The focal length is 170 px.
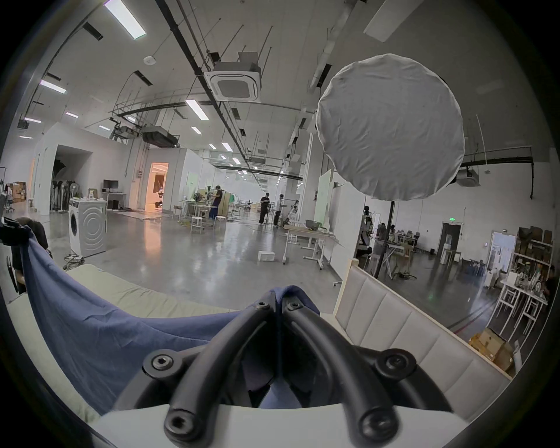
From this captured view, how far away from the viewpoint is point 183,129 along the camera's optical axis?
18.592ft

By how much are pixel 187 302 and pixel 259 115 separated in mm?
6986

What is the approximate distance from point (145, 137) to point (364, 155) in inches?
297.13

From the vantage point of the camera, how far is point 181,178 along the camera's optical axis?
5.871 metres

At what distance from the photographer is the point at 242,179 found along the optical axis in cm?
674.4

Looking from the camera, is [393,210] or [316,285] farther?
[316,285]

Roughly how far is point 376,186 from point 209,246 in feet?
11.396

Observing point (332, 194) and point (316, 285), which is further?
point (332, 194)

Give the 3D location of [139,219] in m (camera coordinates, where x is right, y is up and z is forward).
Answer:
(-4.774, 0.153, 4.283)

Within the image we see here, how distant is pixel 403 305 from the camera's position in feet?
1.529

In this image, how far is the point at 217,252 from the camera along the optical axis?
10.628 feet

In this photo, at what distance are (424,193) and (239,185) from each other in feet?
22.163

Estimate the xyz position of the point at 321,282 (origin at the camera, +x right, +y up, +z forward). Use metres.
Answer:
(0.666, -0.949, 2.531)

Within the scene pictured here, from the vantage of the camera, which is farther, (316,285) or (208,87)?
(208,87)

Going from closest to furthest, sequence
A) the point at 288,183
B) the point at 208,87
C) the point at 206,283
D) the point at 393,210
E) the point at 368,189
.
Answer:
the point at 368,189 < the point at 393,210 < the point at 206,283 < the point at 208,87 < the point at 288,183

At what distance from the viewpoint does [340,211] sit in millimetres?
3260

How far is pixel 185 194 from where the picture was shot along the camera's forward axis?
20.654ft

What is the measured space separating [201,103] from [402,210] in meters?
10.012

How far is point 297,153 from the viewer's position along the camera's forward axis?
261.98 inches

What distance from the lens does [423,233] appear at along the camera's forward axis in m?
6.145

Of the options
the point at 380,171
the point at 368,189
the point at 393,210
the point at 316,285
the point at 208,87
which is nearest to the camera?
the point at 380,171

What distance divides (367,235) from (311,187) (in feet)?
8.254

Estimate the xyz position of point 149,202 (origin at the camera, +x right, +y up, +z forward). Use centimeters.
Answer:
(-579.4, 96.1, 579.8)
